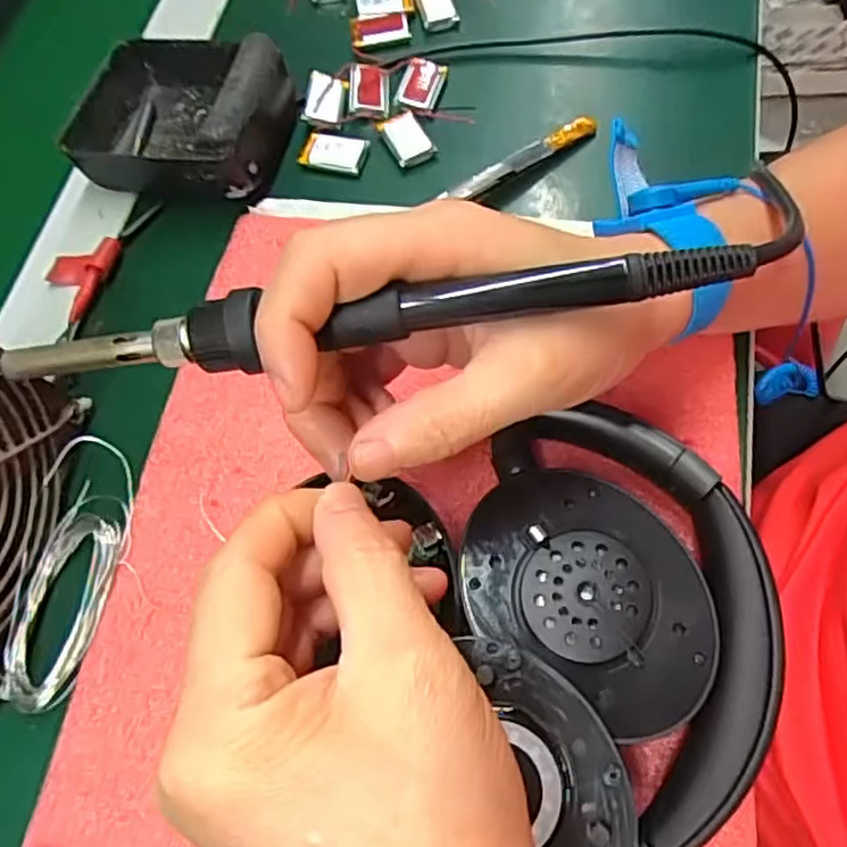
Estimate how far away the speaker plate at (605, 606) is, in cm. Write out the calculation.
Edge pixels: (473, 510), (710, 688)
Physical span ≈ 9.6 cm
Span in pixels = √((710 − 473)² + (688 − 510)²) = 296 px
Focal length ≈ 710 px
Distance = focal length × physical span / span in pixels = 710 × 9.6 / 296 = 23.0 cm
